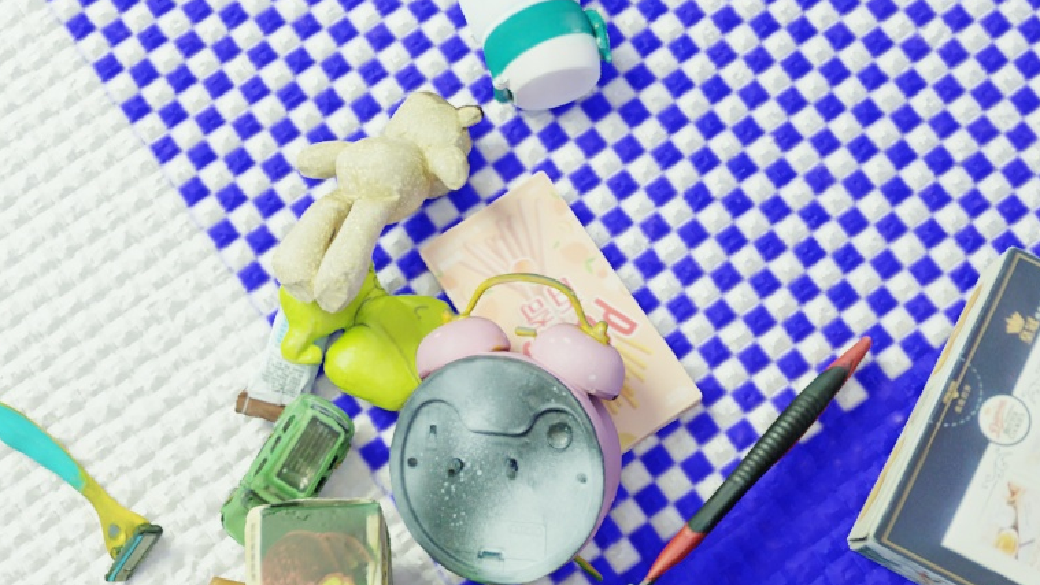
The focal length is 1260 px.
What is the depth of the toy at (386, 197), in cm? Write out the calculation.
Edge pixels: (476, 105), (291, 296)
True size ~ 14.1 cm
Size in pixels = sqrt((476 - 291)**2 + (296 - 105)**2) = 266 px
Distance from the camera = focal length * true size / size in pixels = 1260 * 14.1 / 266 = 66.8 cm
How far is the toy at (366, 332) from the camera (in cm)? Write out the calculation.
Edge pixels: (280, 289), (416, 357)
True size ~ 8.3 cm
Size in pixels = sqrt((416 - 280)**2 + (357 - 289)**2) = 152 px
Distance from the camera = focal length * true size / size in pixels = 1260 * 8.3 / 152 = 68.8 cm
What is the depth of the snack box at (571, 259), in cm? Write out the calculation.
Edge pixels: (478, 210), (644, 440)
True size ~ 15.7 cm
Size in pixels = sqrt((644 - 478)**2 + (440 - 210)**2) = 284 px
Distance from the camera = focal length * true size / size in pixels = 1260 * 15.7 / 284 = 69.7 cm
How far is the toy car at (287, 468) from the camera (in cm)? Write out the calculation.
Edge pixels: (335, 405), (234, 539)
True size ~ 9.0 cm
Size in pixels = sqrt((335 - 234)**2 + (539 - 405)**2) = 168 px
Distance from the camera = focal length * true size / size in pixels = 1260 * 9.0 / 168 = 67.5 cm
